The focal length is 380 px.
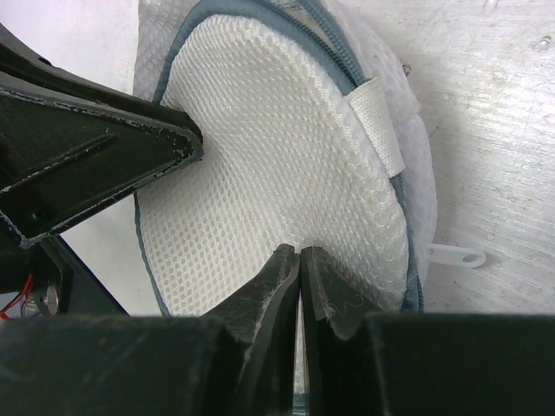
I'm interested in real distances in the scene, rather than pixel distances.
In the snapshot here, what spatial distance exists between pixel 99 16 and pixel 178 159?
0.709 feet

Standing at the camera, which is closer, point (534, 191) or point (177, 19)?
point (534, 191)

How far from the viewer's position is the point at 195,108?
172 millimetres

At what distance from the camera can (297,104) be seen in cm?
12.7

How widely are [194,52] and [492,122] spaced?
0.383 ft

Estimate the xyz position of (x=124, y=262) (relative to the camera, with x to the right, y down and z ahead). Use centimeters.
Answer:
(-11.3, 4.1, 29.0)

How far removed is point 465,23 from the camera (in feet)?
0.378

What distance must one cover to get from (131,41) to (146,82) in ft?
0.338

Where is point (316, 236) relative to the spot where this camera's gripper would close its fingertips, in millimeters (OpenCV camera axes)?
(6, -8, -11)

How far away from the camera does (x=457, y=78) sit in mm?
117

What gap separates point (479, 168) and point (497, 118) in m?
0.016

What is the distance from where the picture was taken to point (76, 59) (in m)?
0.346

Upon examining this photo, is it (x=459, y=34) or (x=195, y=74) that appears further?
(x=195, y=74)

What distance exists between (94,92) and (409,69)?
13.5cm

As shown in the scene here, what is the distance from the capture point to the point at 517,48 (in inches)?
4.13

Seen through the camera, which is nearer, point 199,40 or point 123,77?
point 199,40

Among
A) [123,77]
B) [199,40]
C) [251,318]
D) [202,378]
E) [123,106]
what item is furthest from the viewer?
[123,77]

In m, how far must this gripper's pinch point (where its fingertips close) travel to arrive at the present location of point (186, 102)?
0.088

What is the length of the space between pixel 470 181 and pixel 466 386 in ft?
0.331

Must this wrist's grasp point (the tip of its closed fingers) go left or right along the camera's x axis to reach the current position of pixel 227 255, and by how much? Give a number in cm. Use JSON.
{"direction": "left", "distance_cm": 3.2}

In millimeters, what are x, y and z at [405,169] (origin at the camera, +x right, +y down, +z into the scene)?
(42, -13, 120)

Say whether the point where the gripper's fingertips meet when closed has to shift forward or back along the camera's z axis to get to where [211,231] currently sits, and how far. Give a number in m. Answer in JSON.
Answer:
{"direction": "forward", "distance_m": 0.031}

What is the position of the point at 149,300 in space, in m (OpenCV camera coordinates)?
(-0.087, 0.063, 0.264)

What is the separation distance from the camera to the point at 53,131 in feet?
0.503

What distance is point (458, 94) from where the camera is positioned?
11.7 cm

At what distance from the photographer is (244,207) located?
0.167m

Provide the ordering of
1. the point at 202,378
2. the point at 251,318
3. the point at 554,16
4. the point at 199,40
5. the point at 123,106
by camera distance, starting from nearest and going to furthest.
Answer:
the point at 202,378
the point at 251,318
the point at 554,16
the point at 199,40
the point at 123,106
